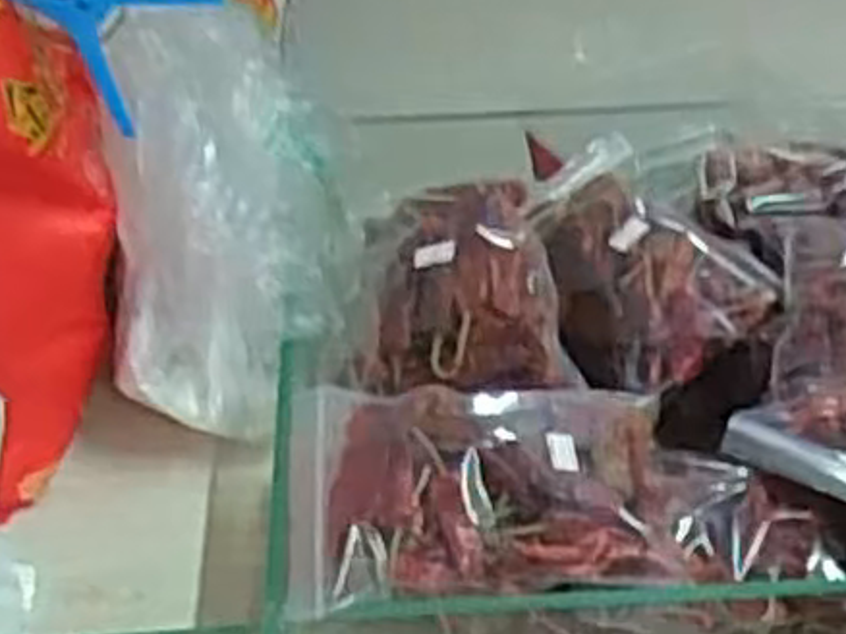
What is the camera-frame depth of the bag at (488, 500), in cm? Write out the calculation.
Edge pixels: (292, 505), (660, 470)
Actual size parallel to the image plane ≈ 17.0 cm
Apparent size = √((660 − 292)² + (505 − 470)²) = 370 px
Focal length ≈ 1340 px
Distance from the camera = focal length × actual size ÷ apparent size = 1340 × 17.0 ÷ 370 = 61.6 cm
